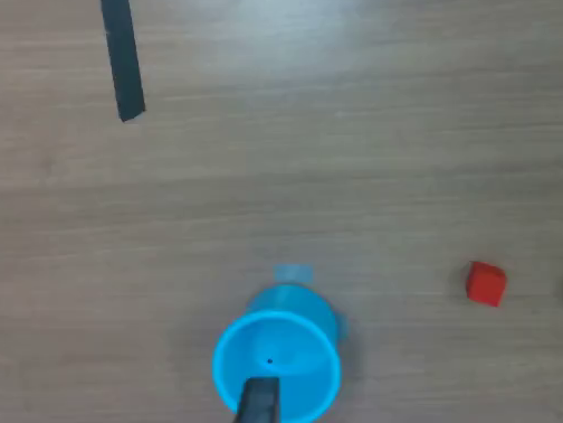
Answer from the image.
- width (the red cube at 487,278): 2.9 centimeters
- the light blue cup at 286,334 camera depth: 59.3 centimeters
